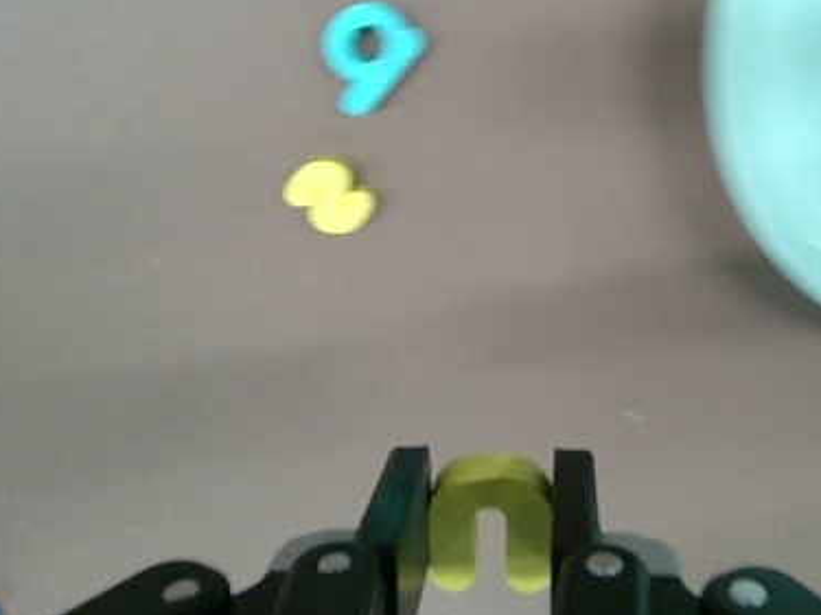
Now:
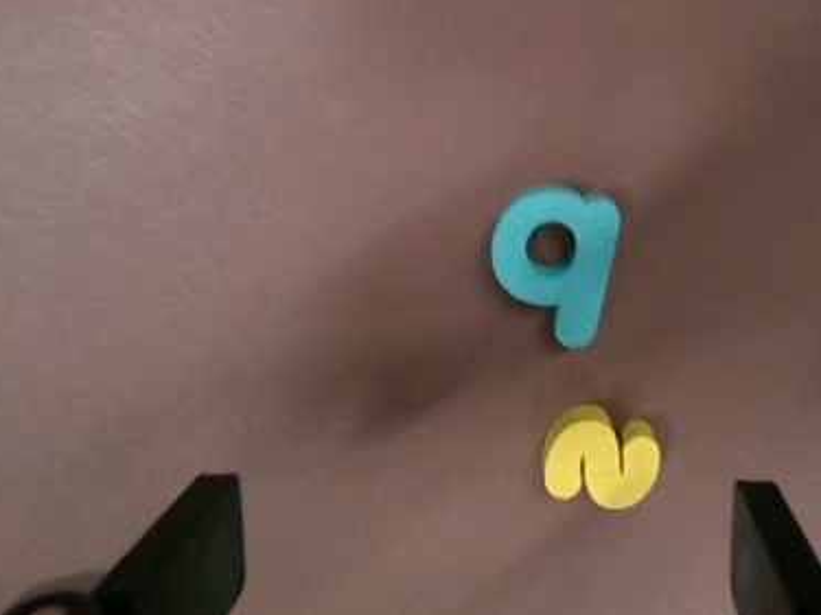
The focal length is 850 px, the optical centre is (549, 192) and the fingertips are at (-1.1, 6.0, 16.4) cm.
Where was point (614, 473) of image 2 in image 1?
[330, 207]
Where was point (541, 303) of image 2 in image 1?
[342, 75]
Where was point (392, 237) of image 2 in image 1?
out of view
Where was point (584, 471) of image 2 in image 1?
[312, 196]
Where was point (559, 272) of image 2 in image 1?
[364, 61]
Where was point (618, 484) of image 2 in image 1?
[329, 215]
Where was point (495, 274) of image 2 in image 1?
[320, 41]
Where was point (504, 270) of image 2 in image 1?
[327, 41]
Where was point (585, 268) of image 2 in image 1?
[384, 67]
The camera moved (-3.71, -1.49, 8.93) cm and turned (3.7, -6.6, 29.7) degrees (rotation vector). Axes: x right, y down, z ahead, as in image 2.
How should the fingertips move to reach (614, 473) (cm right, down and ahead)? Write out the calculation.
Same point in image 1: (330, 207)
Lens distortion: small
Corrected for the turn = (330, 207) rotated by (-3.7, 6.6, -29.7) degrees = (476, 339)
Shift in x = 476 - 614 = -138 px
Pixels from centre = 476 - 549 = -73 px
Depth = (focal length × move right - pixels from centre × move ahead) / shift = (850 × (-3.71) - (-73) × 8.93) / (-138) = (-3153.5 - (-651.89)) / (-138) = -2501.61 / (-138) = 18.1 cm
Right of the camera = (x - centre x) × depth / focal length = (614 - 549) × 18.1 / 850 = 1.4 cm
Down from the camera = (y - centre y) × depth / focal length = (473 - 192) × 18.1 / 850 = 6.0 cm
From the fingertips = (right, down, depth) - fingertips = (1.4, 6.0, 18.1) - (-1.1, 6.0, 16.4) = (2.5, 0.0, 1.7) cm
If I closed now, would that point be between the fingertips? no
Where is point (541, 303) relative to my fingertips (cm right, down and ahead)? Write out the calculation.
Same point in image 1: (342, 75)
Lens distortion: small
Corrected for the turn = (342, 75) rotated by (-3.7, 6.6, -29.7) degrees = (424, 220)
Shift in x = 424 - 541 = -117 px
Pixels from centre = 424 - 549 = -125 px
Depth = (focal length × move right - pixels from centre × move ahead) / shift = (850 × (-3.71) - (-125) × 8.93) / (-117) = (-3153.5 - (-1116.25)) / (-117) = -2037.25 / (-117) = 17.4 cm
Right of the camera = (x - centre x) × depth / focal length = (541 - 549) × 17.4 / 850 = -0.2 cm
Down from the camera = (y - centre y) × depth / focal length = (303 - 192) × 17.4 / 850 = 2.3 cm
From the fingertips = (right, down, depth) - fingertips = (-0.2, 2.3, 17.4) - (-1.1, 6.0, 16.4) = (0.9, -3.7, 1.0) cm
If I closed now, would that point be between the fingertips? no
